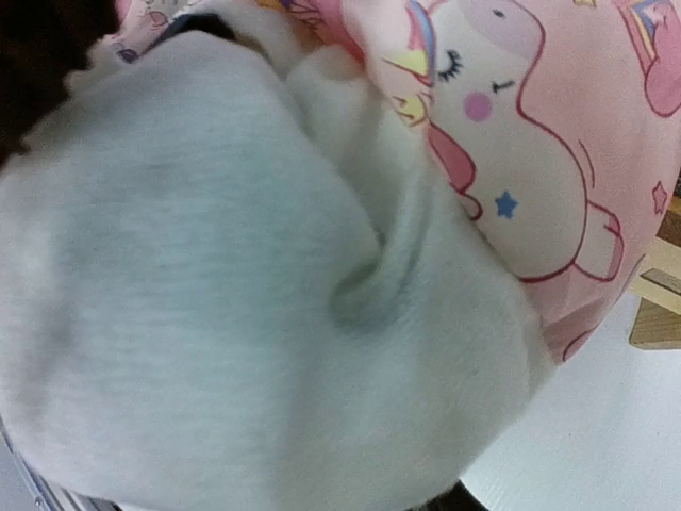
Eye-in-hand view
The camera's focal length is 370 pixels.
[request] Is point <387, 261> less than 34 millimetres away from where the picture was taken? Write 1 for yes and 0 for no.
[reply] 0
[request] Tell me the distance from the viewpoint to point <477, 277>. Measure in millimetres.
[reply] 64 millimetres
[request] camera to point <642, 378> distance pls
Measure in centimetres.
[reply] 13.0 centimetres
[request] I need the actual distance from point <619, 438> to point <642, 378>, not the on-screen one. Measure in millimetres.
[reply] 32 millimetres
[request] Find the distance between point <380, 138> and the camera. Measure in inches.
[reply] 2.4 inches
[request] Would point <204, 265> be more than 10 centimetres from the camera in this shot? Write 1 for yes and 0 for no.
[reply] 0
